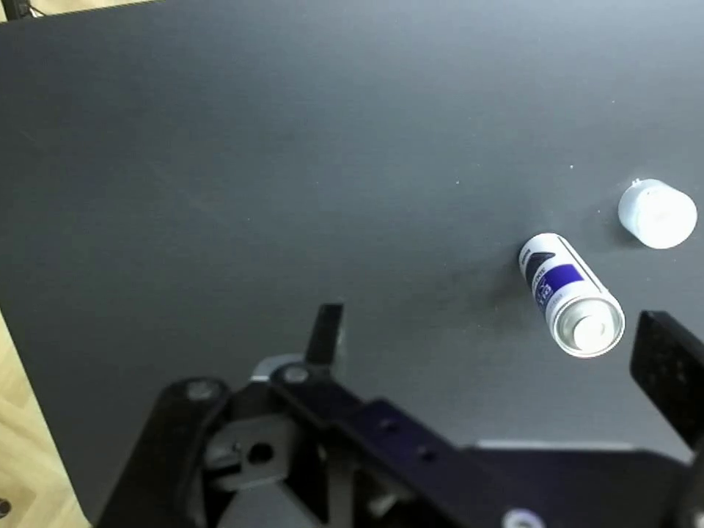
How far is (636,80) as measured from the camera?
52.5cm

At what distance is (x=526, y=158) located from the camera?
56.3 centimetres

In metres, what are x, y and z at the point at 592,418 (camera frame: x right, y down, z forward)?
(0.310, 0.199, 0.670)

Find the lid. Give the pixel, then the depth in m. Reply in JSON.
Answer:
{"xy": [658, 213], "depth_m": 0.500}

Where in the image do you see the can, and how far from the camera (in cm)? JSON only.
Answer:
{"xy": [567, 293], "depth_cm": 45.8}

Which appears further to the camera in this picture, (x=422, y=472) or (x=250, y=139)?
(x=250, y=139)

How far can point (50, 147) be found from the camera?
626 mm

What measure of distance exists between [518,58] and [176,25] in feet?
1.142

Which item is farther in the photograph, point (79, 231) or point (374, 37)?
point (79, 231)

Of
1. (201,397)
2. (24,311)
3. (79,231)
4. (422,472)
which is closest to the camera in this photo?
(422,472)

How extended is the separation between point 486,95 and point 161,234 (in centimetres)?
39.8

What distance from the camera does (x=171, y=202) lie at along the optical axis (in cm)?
63.1

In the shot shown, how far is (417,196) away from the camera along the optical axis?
0.593m

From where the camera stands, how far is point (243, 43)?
56.2 centimetres

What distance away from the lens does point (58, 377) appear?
0.735 m

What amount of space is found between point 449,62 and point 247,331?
15.40 inches

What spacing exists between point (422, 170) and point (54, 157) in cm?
41.1

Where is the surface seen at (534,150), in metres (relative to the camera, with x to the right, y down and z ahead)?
(0.195, -0.121, 0.560)

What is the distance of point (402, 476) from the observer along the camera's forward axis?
0.080 metres
